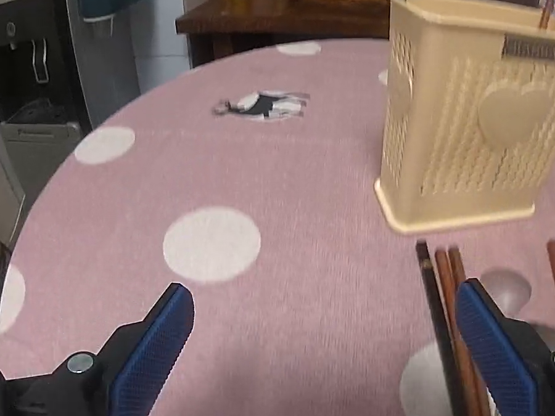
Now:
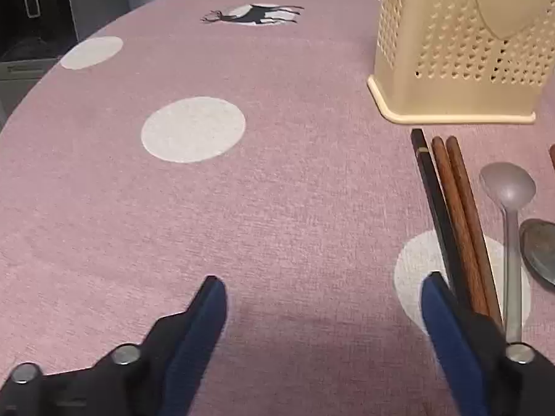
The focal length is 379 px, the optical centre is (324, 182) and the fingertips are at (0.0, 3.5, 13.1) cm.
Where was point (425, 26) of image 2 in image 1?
[428, 148]
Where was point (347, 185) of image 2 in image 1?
[357, 303]
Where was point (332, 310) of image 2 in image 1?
out of view
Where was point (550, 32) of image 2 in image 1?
[549, 137]
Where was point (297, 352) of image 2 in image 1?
out of view
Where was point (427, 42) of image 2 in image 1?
[431, 162]
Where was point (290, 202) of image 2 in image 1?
[306, 323]
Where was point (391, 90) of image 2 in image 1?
[397, 202]
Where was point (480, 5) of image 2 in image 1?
[481, 125]
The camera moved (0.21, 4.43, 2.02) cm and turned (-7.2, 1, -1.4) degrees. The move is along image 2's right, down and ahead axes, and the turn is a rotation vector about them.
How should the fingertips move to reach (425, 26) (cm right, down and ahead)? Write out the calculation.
Match in image 1: (428, 148)
Lens distortion: too large to triangulate
Depth by eye ≈ 20.1 cm
Right of the camera ≈ 5.9 cm
Down from the camera ≈ -9.1 cm
From the fingertips = (right, down, depth) - fingertips = (5.9, -9.1, 20.1) - (0.0, 3.5, 13.1) = (5.9, -12.6, 7.0) cm
Between the fingers? no
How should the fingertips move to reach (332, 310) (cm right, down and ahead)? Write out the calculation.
Match in image 1: out of view, so can't triangulate
Depth by eye ≈ 15.5 cm
Right of the camera ≈ 0.4 cm
Down from the camera ≈ 5.5 cm
From the fingertips = (right, down, depth) - fingertips = (0.4, 5.5, 15.5) - (0.0, 3.5, 13.1) = (0.4, 2.0, 2.4) cm
Between the fingers? no
